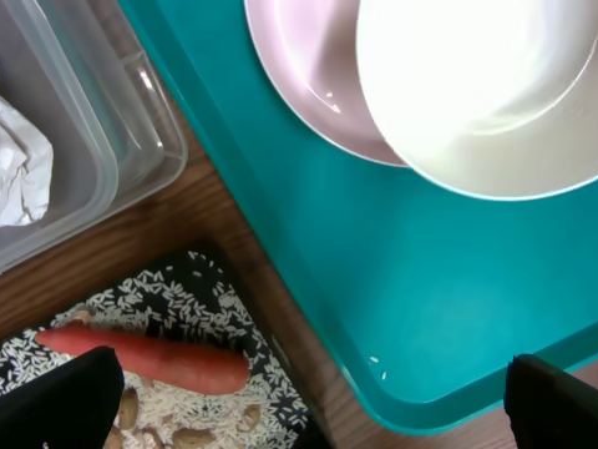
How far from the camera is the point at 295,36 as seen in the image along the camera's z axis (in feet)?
0.72

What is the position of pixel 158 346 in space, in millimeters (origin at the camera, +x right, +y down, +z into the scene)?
(-87, 75, 254)

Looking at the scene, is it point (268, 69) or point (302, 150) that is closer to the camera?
point (268, 69)

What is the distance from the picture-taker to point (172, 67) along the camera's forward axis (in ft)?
0.72

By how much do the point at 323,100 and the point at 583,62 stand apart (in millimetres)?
139

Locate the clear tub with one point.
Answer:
(120, 125)

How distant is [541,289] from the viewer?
0.26m

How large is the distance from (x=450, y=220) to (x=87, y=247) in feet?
0.75

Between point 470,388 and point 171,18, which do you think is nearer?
point 171,18

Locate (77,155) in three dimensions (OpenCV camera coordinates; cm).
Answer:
(-12.8, -4.0, 23.9)

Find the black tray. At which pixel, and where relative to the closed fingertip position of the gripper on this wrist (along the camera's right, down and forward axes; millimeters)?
(227, 311), offset (-50, 23, 171)

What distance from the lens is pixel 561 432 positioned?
7.5 cm

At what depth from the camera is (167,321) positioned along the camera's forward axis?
269mm

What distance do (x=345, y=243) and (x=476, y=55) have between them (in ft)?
0.43

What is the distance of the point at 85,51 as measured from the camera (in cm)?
22.3

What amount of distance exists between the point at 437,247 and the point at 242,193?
12.8 cm

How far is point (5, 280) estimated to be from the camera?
0.872 ft

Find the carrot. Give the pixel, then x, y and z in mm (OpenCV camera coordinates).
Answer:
[152, 357], at (-89, 81, 249)

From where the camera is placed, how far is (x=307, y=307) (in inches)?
10.01

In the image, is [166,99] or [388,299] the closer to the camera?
[166,99]
